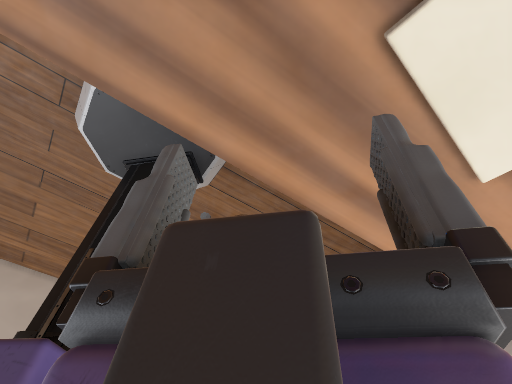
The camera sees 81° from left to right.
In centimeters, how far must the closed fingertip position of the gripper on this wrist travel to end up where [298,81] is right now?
7.2

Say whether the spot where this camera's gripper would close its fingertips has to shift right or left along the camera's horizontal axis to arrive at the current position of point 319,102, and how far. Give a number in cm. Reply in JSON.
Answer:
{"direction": "right", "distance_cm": 3.4}

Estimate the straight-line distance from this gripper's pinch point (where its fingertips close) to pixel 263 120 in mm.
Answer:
73

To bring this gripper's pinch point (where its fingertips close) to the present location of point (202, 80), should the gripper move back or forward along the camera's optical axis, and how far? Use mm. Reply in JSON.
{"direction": "forward", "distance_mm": 48}

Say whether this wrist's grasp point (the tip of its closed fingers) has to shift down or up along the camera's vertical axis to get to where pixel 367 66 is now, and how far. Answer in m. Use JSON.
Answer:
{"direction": "up", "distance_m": 0.060}

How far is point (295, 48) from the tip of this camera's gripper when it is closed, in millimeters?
78

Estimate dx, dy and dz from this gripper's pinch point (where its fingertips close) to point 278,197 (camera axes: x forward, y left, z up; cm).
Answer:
(125.5, -9.6, -4.6)

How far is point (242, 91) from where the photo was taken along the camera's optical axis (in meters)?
0.208

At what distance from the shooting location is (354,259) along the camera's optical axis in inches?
2.79

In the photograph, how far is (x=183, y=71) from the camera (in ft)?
0.660

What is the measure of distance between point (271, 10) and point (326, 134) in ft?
0.303

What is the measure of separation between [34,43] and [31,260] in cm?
218.8

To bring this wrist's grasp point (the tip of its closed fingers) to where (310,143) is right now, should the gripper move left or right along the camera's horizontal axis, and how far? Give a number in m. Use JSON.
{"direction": "right", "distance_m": 0.032}

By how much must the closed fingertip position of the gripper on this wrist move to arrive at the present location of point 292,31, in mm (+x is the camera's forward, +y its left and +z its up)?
(25, -12, 77)

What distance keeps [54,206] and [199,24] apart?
170.8cm

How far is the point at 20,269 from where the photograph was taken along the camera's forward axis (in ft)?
6.299

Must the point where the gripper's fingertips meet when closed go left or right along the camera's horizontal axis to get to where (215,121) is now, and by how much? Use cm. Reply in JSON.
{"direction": "left", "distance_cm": 4.1}

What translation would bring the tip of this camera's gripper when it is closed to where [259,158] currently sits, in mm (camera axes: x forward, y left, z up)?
(87, 7, 7)

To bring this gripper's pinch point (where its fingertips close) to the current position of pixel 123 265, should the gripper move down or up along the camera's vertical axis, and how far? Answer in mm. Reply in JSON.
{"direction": "down", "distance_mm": 45}

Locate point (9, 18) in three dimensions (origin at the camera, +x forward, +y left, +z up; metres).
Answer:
(0.186, 0.154, 0.108)
